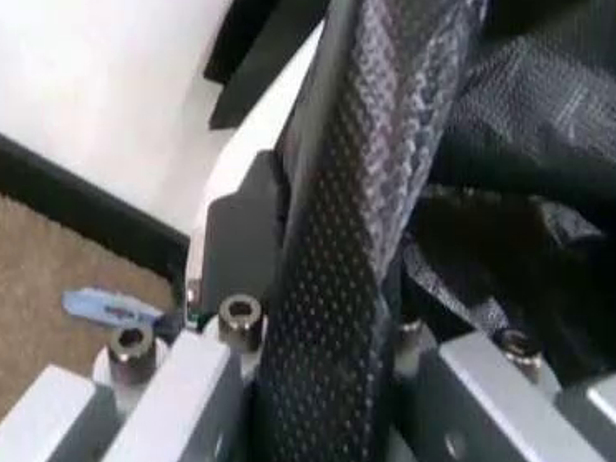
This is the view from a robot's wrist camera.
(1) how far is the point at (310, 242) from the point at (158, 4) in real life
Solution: The distance is about 343 millimetres.
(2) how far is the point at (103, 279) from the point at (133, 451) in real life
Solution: The distance is about 481 millimetres.
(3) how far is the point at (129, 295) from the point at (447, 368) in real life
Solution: The distance is about 486 millimetres.
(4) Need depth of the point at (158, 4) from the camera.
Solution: Roughly 385 millimetres.
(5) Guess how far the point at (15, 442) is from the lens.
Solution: Estimated at 68 millimetres.
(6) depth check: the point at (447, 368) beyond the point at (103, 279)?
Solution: no
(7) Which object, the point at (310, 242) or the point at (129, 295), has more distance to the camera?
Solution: the point at (129, 295)
